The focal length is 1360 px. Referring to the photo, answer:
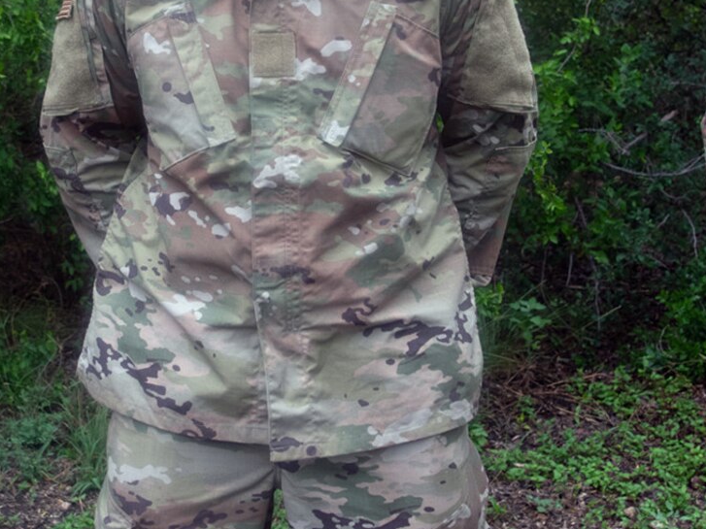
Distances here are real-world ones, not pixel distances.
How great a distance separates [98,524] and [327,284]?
27.7 inches

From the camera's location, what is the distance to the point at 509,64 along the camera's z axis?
107 inches

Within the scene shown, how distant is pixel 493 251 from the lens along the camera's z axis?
2.95 metres

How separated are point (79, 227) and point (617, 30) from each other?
315 cm

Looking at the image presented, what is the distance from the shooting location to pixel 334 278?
8.17ft

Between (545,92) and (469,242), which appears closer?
(469,242)

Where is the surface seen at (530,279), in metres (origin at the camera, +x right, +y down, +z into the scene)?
(0.73, 0.06, 5.66)

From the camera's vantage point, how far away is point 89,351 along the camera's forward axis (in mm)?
2666

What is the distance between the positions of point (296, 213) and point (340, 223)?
0.08 metres

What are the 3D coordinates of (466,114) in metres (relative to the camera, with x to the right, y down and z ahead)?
(0.23, -0.30, 2.75)

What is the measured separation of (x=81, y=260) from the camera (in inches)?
216

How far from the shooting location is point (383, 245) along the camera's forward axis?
2.52m

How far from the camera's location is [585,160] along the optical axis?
5.30 metres

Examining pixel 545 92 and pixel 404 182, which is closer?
pixel 404 182

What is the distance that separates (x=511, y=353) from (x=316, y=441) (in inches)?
121

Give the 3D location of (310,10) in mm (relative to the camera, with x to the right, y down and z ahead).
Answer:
(-80, -472, 2509)

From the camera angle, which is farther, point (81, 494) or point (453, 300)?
point (81, 494)

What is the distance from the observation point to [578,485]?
4.80 m

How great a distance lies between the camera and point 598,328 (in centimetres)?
556

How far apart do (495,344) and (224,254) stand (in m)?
3.07

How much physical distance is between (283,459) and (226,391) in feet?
0.53
